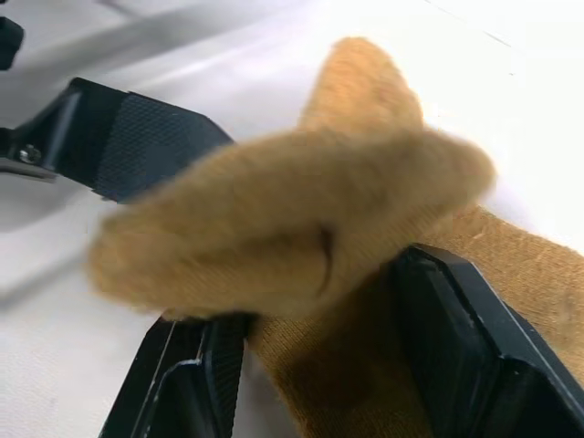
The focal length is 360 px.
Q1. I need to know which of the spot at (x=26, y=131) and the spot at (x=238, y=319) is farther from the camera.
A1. The spot at (x=26, y=131), it's more distant.

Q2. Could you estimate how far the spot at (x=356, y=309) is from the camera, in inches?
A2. Estimated at 3 inches.

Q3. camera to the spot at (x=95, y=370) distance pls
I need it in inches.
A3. Close to 3 inches.

